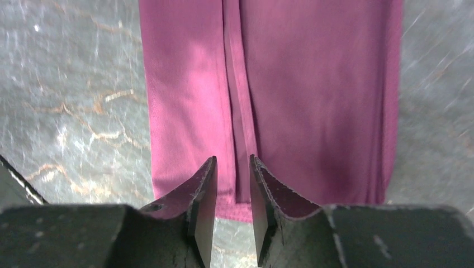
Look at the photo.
The TCP must translate sideways to align with the cloth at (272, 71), by 1.0 inches to the right.
The gripper's remaining advance to be level with the cloth is 2.2 inches.
